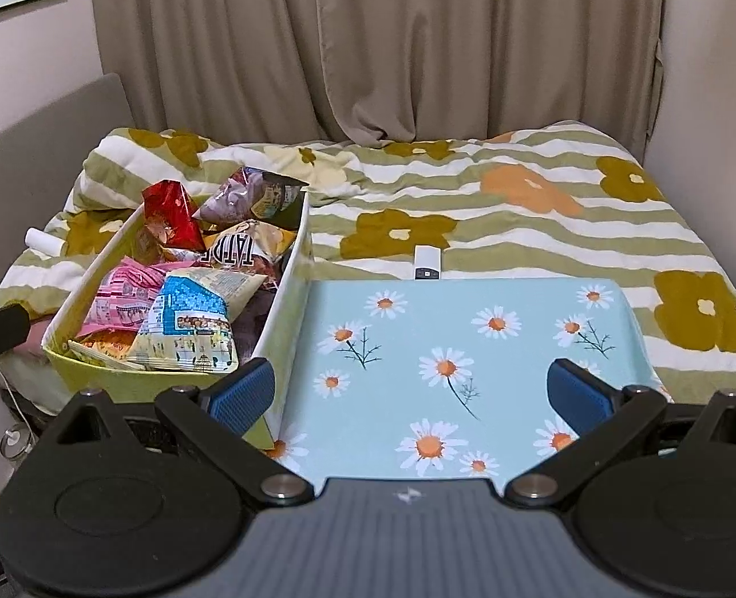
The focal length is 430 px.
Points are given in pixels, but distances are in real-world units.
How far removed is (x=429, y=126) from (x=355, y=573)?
148.1 cm

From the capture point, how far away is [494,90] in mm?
1316

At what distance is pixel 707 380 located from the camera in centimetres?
57.1

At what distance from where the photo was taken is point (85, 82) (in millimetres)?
1209

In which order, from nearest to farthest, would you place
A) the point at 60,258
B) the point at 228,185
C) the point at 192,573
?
the point at 192,573, the point at 228,185, the point at 60,258

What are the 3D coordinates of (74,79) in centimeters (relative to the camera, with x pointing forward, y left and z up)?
(115.3, 112.9, 78.0)

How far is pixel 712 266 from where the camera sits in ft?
2.396

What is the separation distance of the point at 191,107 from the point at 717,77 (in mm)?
1699

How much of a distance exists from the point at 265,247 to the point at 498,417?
294mm

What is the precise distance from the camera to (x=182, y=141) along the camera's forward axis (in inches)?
39.94

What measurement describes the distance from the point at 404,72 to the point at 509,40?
1.221 ft

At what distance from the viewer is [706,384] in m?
0.569

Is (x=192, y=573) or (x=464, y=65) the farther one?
(x=464, y=65)

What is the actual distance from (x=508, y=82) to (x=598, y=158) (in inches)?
16.23

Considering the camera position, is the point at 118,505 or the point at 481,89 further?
the point at 481,89

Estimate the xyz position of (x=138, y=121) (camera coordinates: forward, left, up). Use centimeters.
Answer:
(136.6, 89.9, 65.6)

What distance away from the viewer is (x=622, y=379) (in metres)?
0.399

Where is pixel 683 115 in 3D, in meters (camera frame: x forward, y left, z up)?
(0.995, -1.004, 0.578)

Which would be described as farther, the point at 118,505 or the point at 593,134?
the point at 593,134

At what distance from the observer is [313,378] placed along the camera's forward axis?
1.471 feet

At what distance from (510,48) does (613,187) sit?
0.587 m

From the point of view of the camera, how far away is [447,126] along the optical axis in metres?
1.371

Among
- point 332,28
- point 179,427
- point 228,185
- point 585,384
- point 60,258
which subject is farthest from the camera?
point 332,28
